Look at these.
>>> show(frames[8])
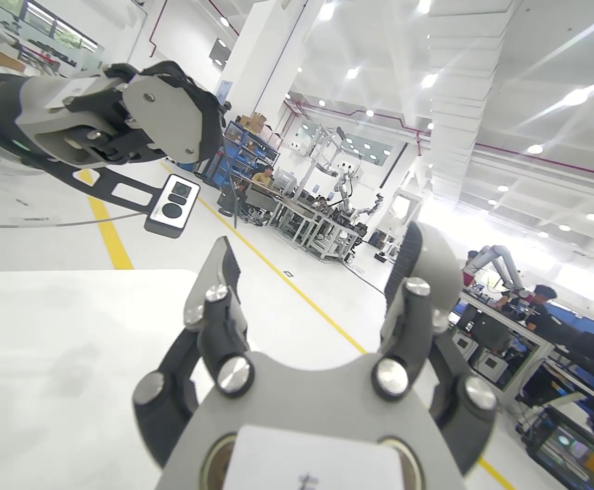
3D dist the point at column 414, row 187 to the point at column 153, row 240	764 centimetres
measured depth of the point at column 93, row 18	545 centimetres
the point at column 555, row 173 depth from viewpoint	509 centimetres
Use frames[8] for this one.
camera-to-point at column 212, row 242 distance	241 centimetres
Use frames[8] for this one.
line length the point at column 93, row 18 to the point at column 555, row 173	1258 centimetres
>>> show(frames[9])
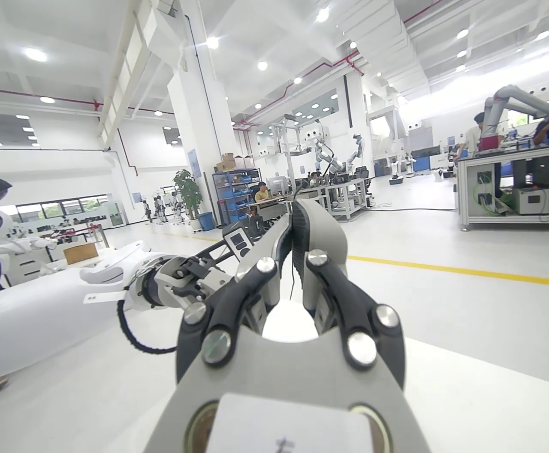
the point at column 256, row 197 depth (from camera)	462 centimetres
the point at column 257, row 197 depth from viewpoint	463 centimetres
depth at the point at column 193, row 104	476 centimetres
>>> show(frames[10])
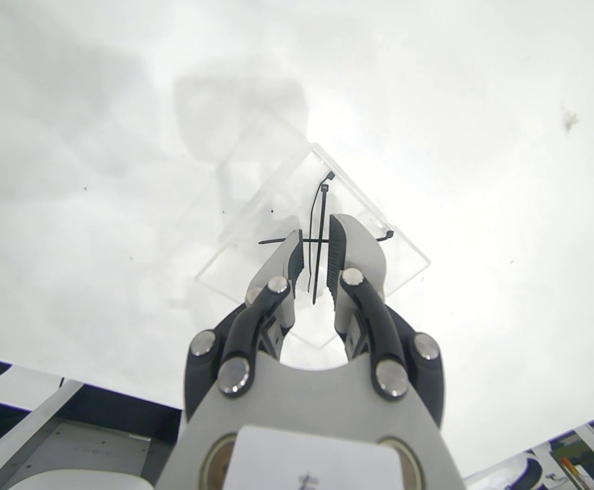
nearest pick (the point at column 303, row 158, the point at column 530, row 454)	the point at column 303, row 158
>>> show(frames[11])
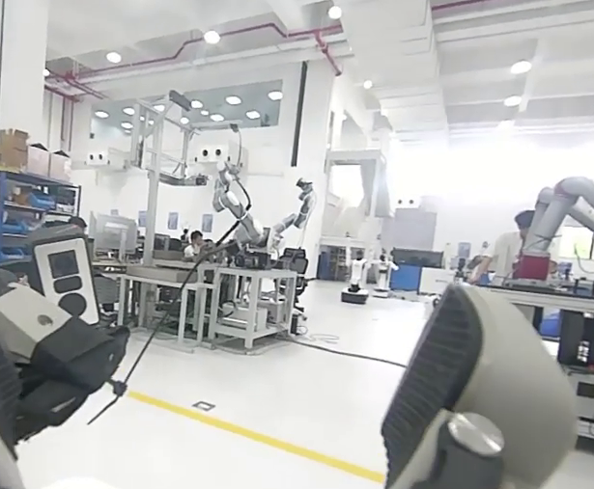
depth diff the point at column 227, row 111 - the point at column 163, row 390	488 centimetres
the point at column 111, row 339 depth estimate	15 centimetres
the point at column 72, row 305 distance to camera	25 centimetres
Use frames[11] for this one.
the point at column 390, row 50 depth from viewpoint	686 centimetres
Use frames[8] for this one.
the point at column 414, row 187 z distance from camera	736 centimetres
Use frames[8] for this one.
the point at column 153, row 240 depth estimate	182 centimetres
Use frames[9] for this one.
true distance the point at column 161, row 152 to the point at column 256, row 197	533 centimetres
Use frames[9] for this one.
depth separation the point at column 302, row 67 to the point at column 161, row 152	111 centimetres
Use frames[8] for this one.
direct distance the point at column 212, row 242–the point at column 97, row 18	811 centimetres
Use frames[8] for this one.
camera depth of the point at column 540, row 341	216 centimetres
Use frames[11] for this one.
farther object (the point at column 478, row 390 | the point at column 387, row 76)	the point at column 387, row 76
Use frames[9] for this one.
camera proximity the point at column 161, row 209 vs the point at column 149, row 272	the point at column 149, row 272
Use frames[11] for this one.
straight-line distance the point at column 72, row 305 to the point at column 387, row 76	774 centimetres
